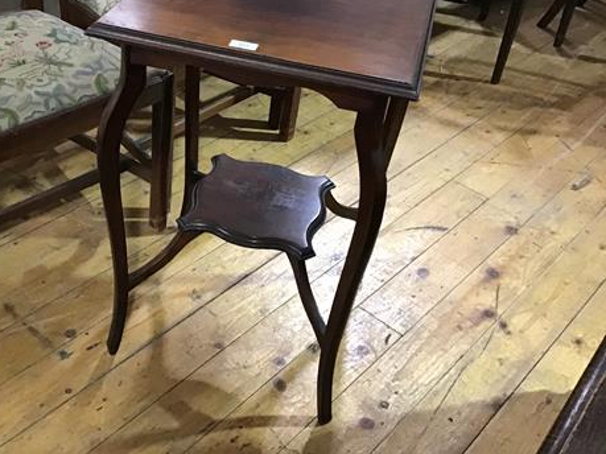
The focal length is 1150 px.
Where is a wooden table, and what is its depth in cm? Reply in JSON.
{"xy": [271, 48], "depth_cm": 177.5}
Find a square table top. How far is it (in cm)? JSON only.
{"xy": [283, 17], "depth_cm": 186.8}
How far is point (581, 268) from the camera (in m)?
2.548
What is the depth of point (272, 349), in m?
2.271
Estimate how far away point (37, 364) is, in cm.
219.6
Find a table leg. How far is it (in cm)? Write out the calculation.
Location: (357, 248)
Edges: (320, 422), (383, 111)
Span in the image = √((383 − 320)² + (422 − 111)²) = 317 px
Real span ≈ 51.6 cm
Depth = focal length × real span ÷ span in the image = 1150 × 51.6 ÷ 317 = 187.2 cm
